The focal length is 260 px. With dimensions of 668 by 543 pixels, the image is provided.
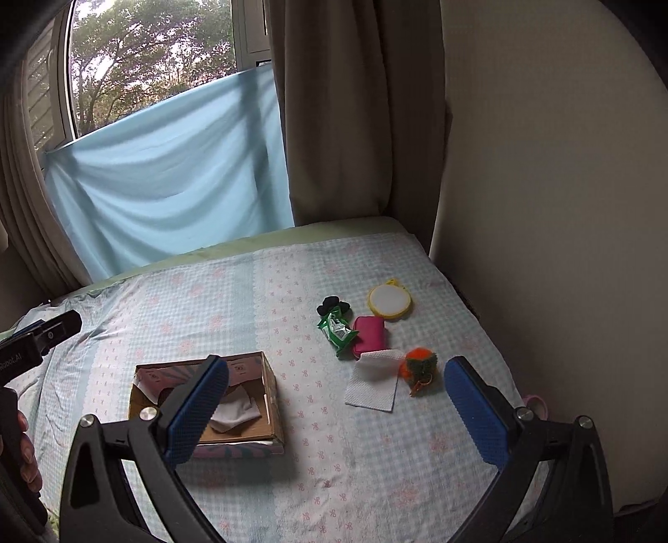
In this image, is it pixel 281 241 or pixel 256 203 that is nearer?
pixel 281 241

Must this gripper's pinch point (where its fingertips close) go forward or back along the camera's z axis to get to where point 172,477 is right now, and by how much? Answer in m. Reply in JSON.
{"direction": "back", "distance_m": 0.085}

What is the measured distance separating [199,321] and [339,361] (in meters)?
0.402

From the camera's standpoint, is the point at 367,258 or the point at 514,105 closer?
the point at 514,105

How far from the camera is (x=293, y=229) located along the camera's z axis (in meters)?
0.925

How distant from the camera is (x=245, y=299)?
0.689m

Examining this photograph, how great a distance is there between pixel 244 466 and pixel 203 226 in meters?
1.011

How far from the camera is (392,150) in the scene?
793 mm

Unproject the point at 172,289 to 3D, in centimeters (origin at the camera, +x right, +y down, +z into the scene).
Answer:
(-53.9, 1.1, 73.4)

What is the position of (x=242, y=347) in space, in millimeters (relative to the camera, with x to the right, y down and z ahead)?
(-221, 148, 579)

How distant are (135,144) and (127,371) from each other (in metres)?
0.883

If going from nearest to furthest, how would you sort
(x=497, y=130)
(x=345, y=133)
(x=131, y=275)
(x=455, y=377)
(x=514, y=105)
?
(x=455, y=377), (x=514, y=105), (x=497, y=130), (x=345, y=133), (x=131, y=275)

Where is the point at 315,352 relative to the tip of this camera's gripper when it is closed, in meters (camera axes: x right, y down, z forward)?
(-0.042, 0.113, 0.437)

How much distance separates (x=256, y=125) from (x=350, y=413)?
3.316 feet

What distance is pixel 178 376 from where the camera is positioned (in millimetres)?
463

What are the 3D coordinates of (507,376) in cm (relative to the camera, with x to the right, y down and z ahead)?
(38.9, 20.2, 45.0)

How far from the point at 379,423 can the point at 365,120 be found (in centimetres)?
81.6

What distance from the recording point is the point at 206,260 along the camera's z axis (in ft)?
2.692

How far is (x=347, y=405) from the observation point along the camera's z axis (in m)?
0.473

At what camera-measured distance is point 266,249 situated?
0.832m

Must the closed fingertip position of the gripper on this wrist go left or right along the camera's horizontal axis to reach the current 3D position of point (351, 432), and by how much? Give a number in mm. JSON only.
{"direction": "right", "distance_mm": 32}

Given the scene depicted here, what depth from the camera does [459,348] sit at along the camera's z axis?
53.0 centimetres

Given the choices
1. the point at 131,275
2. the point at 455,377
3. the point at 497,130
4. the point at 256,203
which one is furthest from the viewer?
the point at 256,203

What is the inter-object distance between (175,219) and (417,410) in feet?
3.863

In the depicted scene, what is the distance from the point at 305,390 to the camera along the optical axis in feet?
1.642

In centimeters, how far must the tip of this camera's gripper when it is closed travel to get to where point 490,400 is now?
7.9

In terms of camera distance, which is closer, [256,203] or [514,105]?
[514,105]
